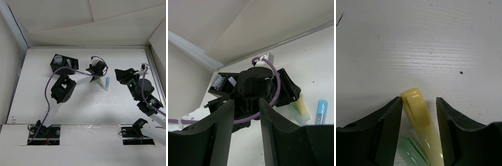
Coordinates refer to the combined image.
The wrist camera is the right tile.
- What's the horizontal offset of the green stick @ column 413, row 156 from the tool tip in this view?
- left 0.7 cm
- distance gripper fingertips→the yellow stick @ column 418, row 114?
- 2.0 cm
